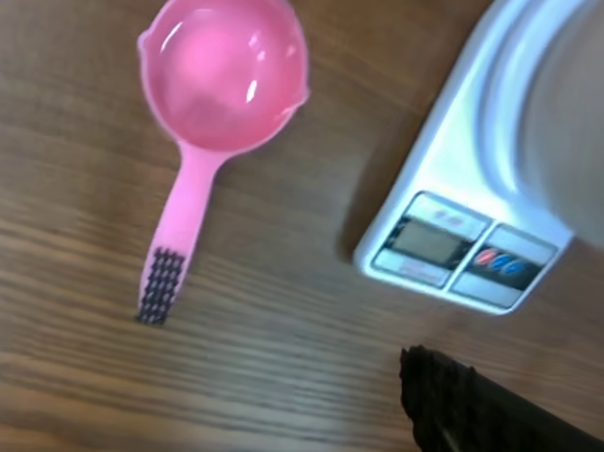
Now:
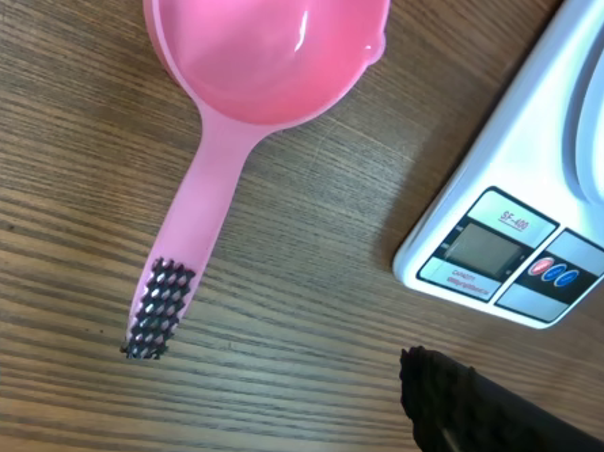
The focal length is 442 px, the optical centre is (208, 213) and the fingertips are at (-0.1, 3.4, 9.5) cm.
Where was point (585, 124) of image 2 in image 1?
[489, 139]
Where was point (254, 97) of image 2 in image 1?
[218, 133]
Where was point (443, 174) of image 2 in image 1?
[387, 184]
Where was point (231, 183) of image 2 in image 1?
[205, 193]
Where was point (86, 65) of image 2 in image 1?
[104, 117]
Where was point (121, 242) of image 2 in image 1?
[134, 242]
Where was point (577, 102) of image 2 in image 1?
[480, 124]
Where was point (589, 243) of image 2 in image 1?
[527, 236]
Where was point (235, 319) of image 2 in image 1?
[225, 303]
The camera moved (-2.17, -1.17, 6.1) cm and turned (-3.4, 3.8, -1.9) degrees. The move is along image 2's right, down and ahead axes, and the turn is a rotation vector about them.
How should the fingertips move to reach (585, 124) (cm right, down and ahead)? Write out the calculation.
In image 1: (489, 139)
Lens distortion: small
Without the rotation = (489, 139) rotated by (3.4, -3.8, 1.9) degrees = (455, 124)
Disparity in x = 455 − 585 = -130 px
Pixels from centre = 455 − 208 = 247 px
Depth = (focal length × move right − pixels from centre × move ahead) / disparity = (442 × (-2.17) − 247 × 6.1) / (-130) = (-959.14 − 1506.7) / (-130) = -2465.84 / (-130) = 19.0 cm
Right of the camera ≈ 16.5 cm
Down from the camera ≈ -3.9 cm
Offset = (right, down, depth) − fingertips = (16.5, -3.9, 19.0) − (-0.1, 3.4, 9.5) = (16.6, -7.3, 9.5) cm
Between the fingers? no
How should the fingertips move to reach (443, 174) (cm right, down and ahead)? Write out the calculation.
In image 1: (387, 184)
Lens distortion: small
Without the rotation = (387, 184) rotated by (3.4, -3.8, 1.9) degrees = (356, 164)
Disparity in x = 356 − 443 = -87 px
Pixels from centre = 356 − 208 = 148 px
Depth = (focal length × move right − pixels from centre × move ahead) / disparity = (442 × (-2.17) − 148 × 6.1) / (-87) = (-959.14 − 902.8) / (-87) = -1861.94 / (-87) = 21.4 cm
Right of the camera = (x − centre x) × depth / focal length = (443 − 208) × 21.4 / 442 = 11.4 cm
Down from the camera = (y − centre y) × depth / focal length = (174 − 213) × 21.4 / 442 = -1.9 cm
Offset = (right, down, depth) − fingertips = (11.4, -1.9, 21.4) − (-0.1, 3.4, 9.5) = (11.5, -5.3, 11.9) cm
Between the fingers? no
